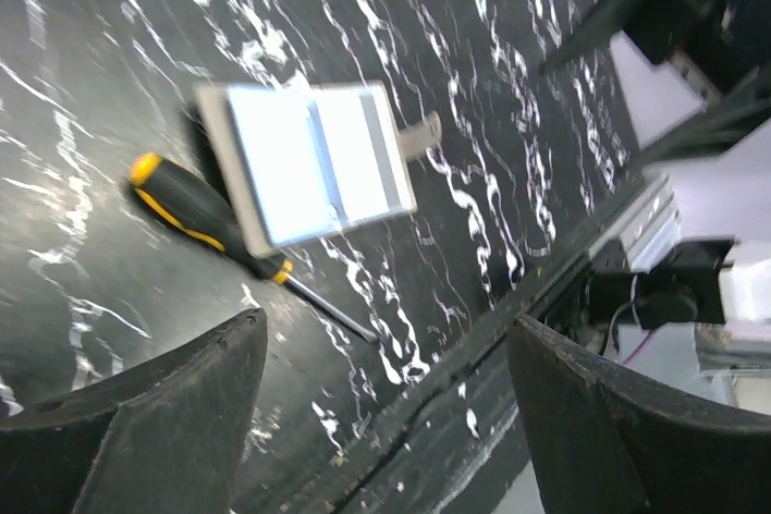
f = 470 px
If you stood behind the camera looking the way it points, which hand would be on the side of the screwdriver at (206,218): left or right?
left
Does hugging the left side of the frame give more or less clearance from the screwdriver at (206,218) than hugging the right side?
less
